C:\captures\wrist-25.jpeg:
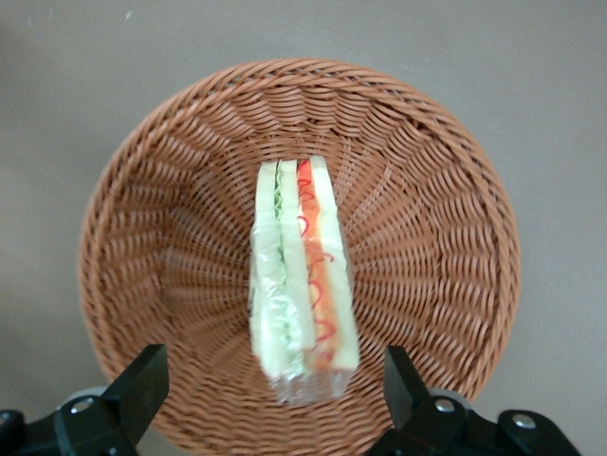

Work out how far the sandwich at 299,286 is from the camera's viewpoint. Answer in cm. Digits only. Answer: 19.4
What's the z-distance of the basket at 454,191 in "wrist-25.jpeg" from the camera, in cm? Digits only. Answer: 25.2
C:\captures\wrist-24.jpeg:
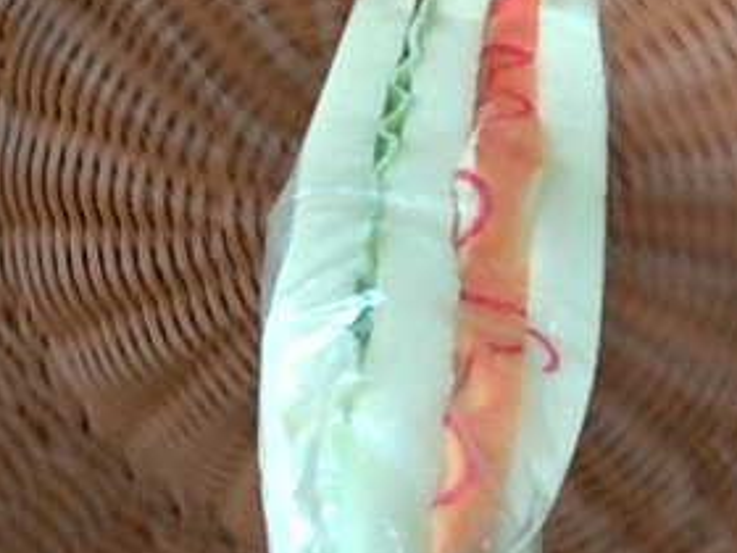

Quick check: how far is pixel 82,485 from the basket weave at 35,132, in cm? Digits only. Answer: 9.5
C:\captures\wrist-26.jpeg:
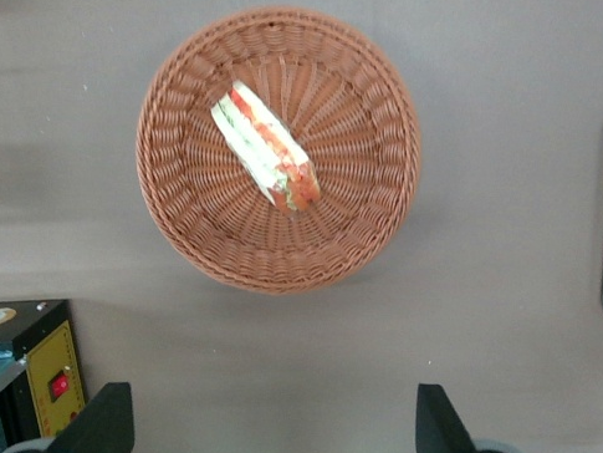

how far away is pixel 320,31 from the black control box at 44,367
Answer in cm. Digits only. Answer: 46.4
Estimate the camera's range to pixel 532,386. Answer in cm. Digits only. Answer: 61.6
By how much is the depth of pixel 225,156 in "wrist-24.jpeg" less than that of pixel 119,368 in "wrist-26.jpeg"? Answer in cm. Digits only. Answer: 36.2
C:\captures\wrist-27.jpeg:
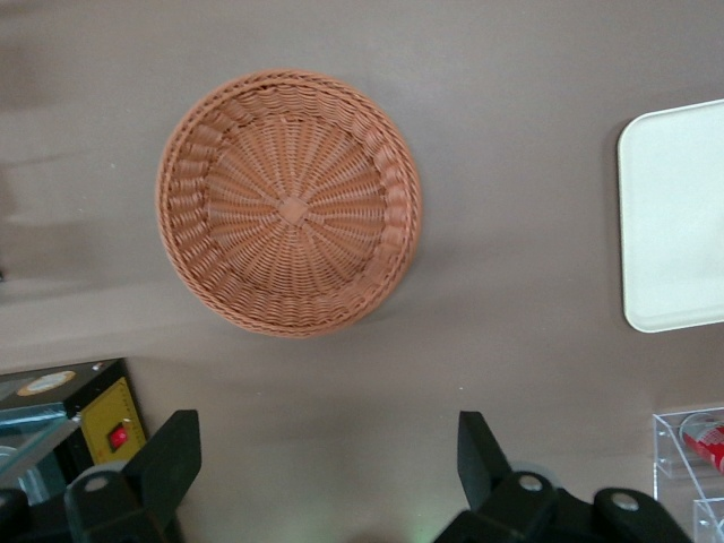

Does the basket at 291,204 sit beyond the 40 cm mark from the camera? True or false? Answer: true
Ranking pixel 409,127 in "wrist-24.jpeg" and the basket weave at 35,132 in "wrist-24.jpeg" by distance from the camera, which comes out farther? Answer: basket weave at 35,132 in "wrist-24.jpeg"
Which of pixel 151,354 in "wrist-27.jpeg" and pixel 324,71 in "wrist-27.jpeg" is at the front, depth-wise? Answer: pixel 324,71 in "wrist-27.jpeg"
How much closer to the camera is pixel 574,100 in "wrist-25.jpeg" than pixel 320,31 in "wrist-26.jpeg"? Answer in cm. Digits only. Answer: 20.4
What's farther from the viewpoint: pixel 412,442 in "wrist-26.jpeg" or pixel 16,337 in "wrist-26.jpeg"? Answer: pixel 412,442 in "wrist-26.jpeg"
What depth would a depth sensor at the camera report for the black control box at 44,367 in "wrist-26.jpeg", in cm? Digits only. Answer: 53.3
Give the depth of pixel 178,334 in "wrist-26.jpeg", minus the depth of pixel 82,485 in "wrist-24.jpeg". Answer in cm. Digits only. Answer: 32.2
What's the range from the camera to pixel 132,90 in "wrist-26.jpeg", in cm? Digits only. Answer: 54.3
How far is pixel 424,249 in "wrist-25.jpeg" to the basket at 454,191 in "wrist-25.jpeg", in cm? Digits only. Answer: 5.3
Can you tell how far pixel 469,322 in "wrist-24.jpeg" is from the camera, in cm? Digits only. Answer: 14.2
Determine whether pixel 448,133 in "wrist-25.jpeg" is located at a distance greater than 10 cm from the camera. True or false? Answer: true
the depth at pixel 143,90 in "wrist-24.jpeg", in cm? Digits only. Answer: 25.9
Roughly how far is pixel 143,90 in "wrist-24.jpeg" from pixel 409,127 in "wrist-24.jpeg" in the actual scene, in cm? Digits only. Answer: 11.9
